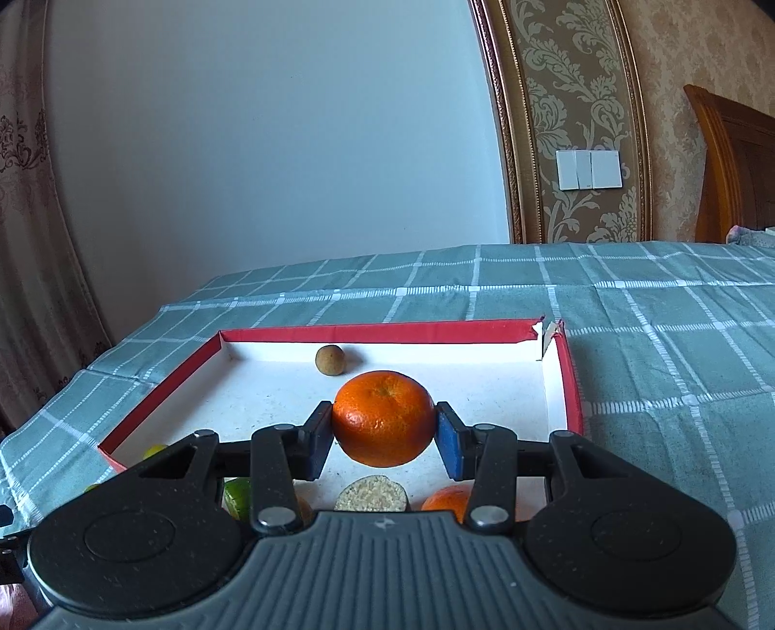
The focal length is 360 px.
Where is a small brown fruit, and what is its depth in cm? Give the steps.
Location: (331, 360)
Endpoints: (314, 360), (346, 360)
Size in the image = 346 - 314 = 32 px
Actual size ~ 2.6 cm
Distance from the camera = focal length * actual size / size in the image = 360 * 2.6 / 32 = 29.2 cm
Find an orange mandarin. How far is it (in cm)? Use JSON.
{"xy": [383, 417], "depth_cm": 12.1}
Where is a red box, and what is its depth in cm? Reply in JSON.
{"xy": [378, 333], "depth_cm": 30.1}
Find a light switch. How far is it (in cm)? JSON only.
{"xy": [589, 168], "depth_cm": 65.7}
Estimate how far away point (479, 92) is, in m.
0.653
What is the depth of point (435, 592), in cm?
4.0
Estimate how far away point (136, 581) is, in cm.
3.3
